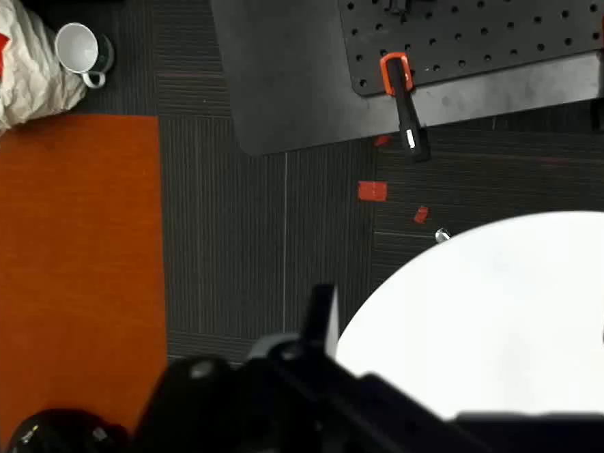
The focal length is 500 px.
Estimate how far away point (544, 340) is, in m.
0.56
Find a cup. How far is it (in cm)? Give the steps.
Position in the image: (82, 46)
Edges: (73, 72), (94, 32)
Size in the image = √((94 − 73)² + (72 − 32)²) = 45 px
True size ≈ 11.5 cm
Distance = focal length × true size / size in the image = 500 × 11.5 / 45 = 127.8 cm
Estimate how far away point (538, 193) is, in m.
1.22
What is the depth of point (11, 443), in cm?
143.9
